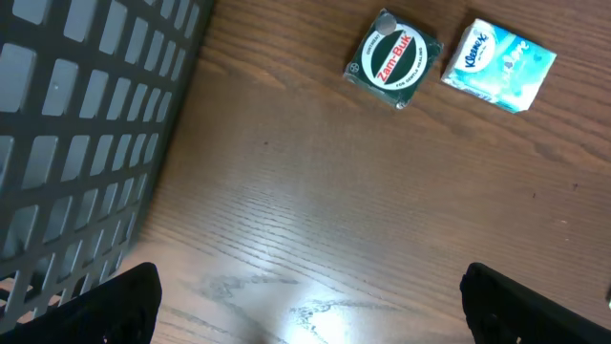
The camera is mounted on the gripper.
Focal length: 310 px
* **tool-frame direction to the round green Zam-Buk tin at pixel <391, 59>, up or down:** Up.
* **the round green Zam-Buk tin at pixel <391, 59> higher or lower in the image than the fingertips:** Higher.
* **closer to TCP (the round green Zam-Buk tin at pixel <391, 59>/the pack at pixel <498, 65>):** The round green Zam-Buk tin.
